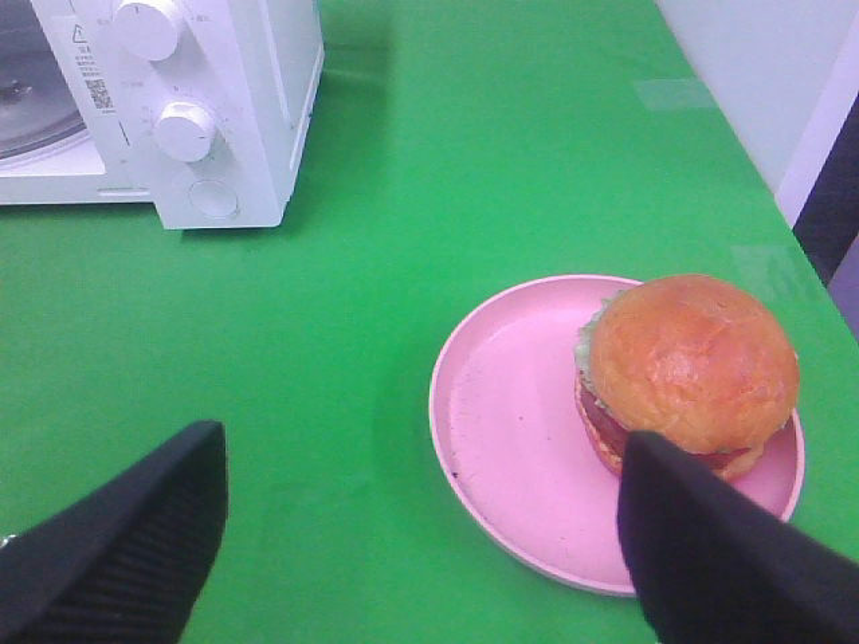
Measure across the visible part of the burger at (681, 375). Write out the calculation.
Physical size ≈ 10.3 cm
Edge pixels: (579, 369), (799, 384)
Apparent size = sqrt((799 - 579)^2 + (384 - 369)^2) = 221 px
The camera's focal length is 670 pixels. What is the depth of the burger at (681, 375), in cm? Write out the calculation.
Depth = focal length * physical size / apparent size = 670 * 10.3 / 221 = 31.2 cm
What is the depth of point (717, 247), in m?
0.500
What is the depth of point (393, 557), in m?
0.352
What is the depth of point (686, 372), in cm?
30.9
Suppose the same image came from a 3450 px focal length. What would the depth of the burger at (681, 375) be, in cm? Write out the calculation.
Depth = focal length * physical size / apparent size = 3450 * 10.3 / 221 = 160.8 cm
